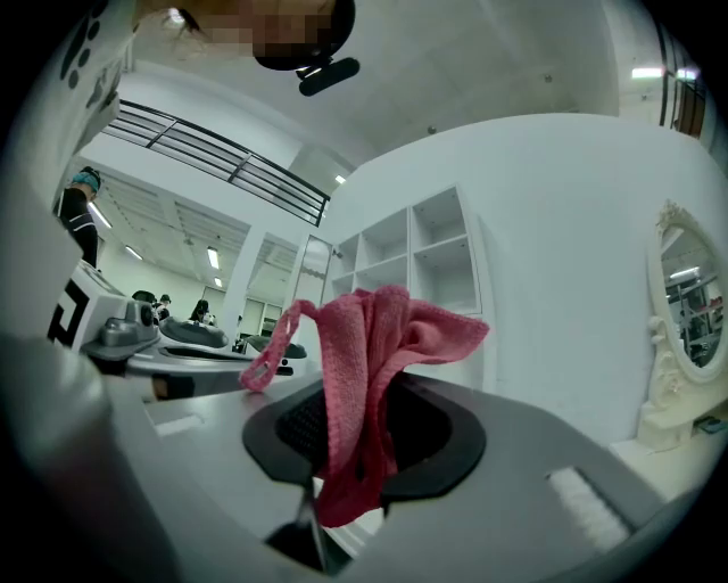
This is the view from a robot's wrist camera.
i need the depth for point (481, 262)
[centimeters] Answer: about 58.8 centimeters
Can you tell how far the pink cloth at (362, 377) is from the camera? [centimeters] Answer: about 8.2 centimeters
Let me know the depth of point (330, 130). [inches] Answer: about 117.8 inches
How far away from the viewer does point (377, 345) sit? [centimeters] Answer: about 9.3 centimeters
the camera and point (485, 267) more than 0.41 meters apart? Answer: yes
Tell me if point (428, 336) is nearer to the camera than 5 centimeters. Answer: no
